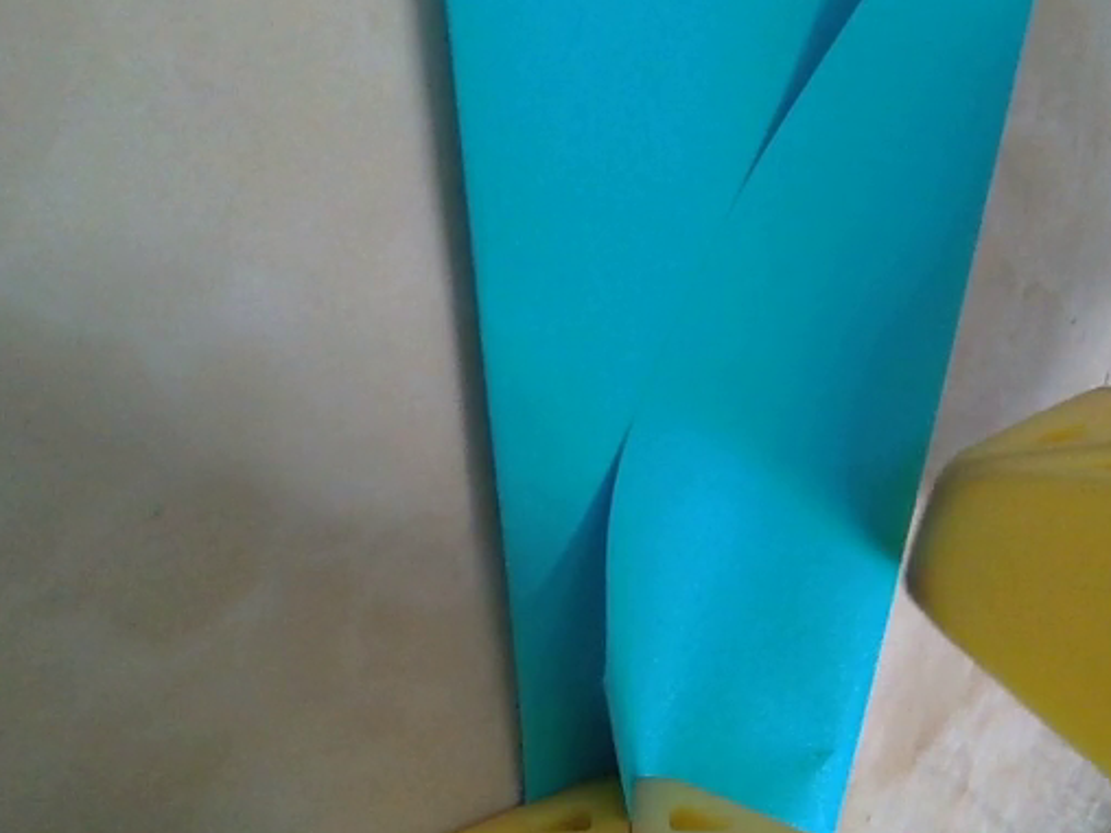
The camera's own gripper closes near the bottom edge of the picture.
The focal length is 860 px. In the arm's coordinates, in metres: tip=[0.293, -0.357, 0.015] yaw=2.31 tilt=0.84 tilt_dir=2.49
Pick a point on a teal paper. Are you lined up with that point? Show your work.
Teal paper: pixel (727, 215)
Spot straight below the gripper: (615, 811)
Error right in the image ≈ 0.010 m
Error up in the image ≈ 0.063 m
Image right, in the arm's axes = (cos(yaw), sin(yaw)) = (cos(2.31), sin(2.31)) = (-0.674, 0.739)
Image up, in the arm's axes = (-sin(yaw), cos(yaw)) = (-0.739, -0.674)
Move = error right × image right + error up × image up = 0.010 × (-0.674, 0.739) + 0.063 × (-0.739, -0.674) = (-0.053, -0.035) m
Goal = tip + move = (0.293, -0.357) + (-0.053, -0.035) = (0.240, -0.392) m
Length of the move = √((-0.053)² + (-0.035)²) = 0.064 m
Lined up (within 0.02 m)? 0.064 ≥ 0.02, so no
